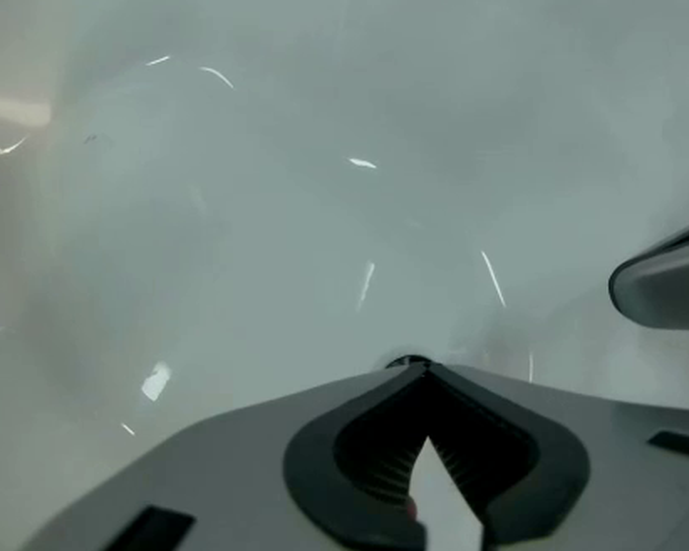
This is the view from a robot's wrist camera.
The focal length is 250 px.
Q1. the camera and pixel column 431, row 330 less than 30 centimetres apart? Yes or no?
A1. yes

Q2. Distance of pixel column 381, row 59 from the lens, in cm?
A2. about 20.6 centimetres

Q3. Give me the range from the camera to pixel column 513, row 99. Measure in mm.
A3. about 157 millimetres

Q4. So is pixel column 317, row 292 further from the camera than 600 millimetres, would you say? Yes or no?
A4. no

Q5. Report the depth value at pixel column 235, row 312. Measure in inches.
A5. about 9.1 inches

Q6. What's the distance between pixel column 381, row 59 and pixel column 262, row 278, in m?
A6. about 0.246 metres

